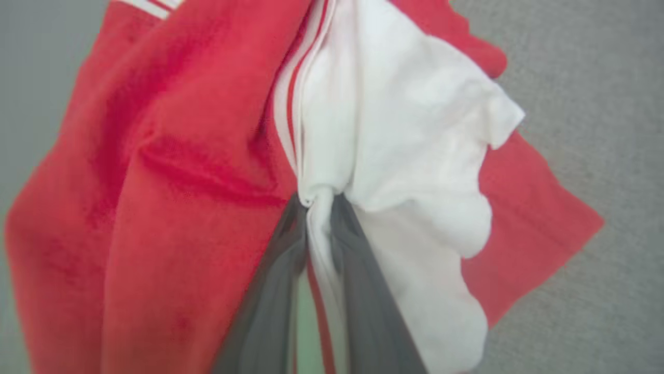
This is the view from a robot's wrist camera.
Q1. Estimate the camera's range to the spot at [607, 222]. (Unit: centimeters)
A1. about 11.8 centimeters

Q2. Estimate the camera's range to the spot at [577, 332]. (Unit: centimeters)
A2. about 11.1 centimeters

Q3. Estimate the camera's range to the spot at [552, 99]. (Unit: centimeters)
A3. about 13.1 centimeters

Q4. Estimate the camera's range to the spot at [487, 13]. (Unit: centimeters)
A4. about 14.3 centimeters

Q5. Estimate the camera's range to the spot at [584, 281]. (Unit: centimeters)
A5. about 11.4 centimeters

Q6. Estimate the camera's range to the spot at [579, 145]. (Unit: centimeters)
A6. about 12.6 centimeters

